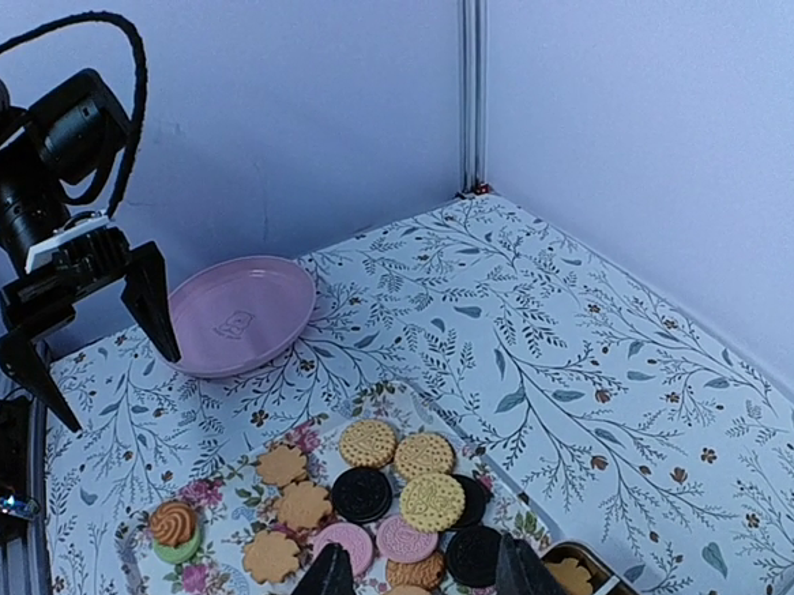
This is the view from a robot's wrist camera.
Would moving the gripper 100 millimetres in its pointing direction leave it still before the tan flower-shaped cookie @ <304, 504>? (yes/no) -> Yes
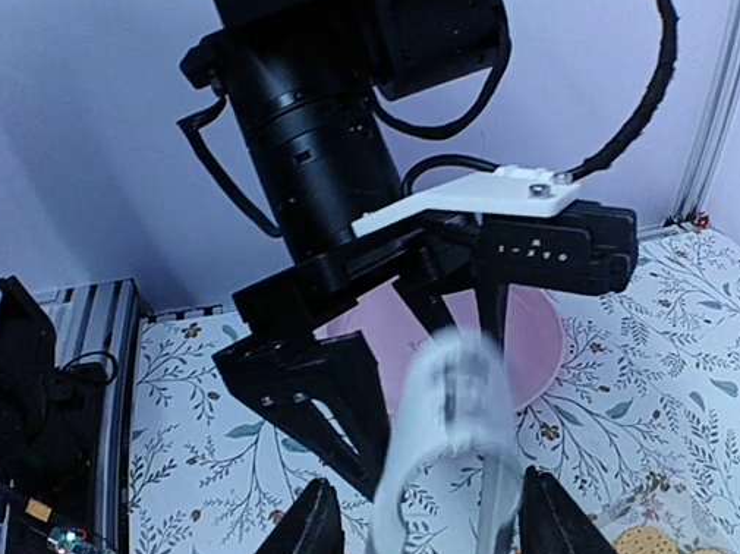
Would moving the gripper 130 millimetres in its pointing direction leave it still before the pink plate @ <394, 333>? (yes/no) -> Yes
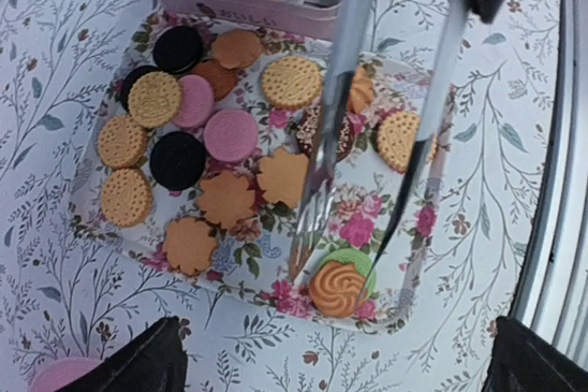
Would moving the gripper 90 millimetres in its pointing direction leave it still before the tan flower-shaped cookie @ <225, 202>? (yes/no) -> Yes
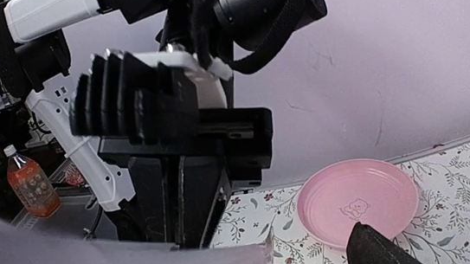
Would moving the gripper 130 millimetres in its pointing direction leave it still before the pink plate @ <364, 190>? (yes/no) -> Yes
